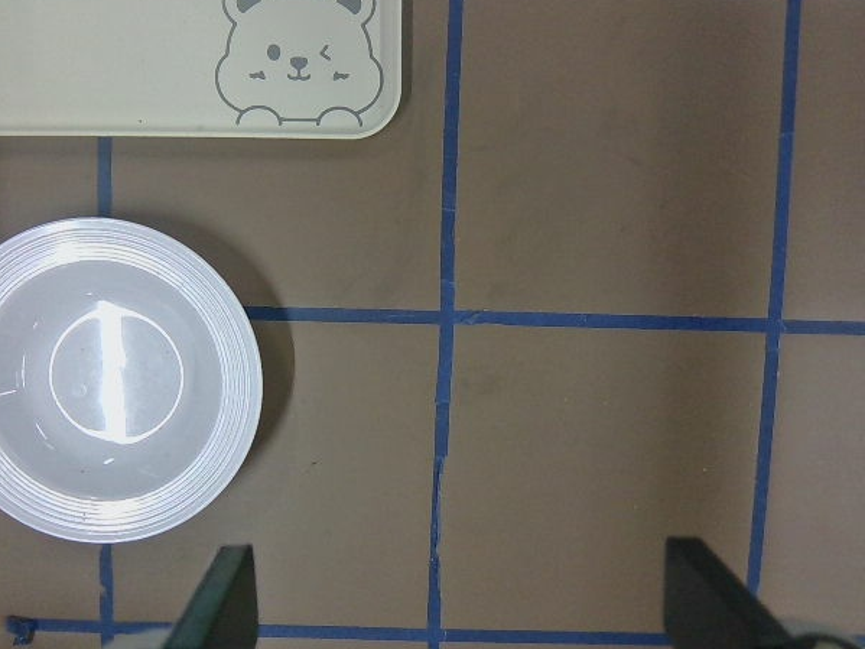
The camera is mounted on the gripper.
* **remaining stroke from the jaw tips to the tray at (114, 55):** 330 millimeters
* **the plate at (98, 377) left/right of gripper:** Left
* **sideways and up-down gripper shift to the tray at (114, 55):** Left 216 millimeters; up 202 millimeters
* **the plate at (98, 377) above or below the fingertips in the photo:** Above
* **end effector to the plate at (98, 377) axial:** 323 millimeters
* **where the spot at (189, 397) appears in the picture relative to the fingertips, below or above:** Above
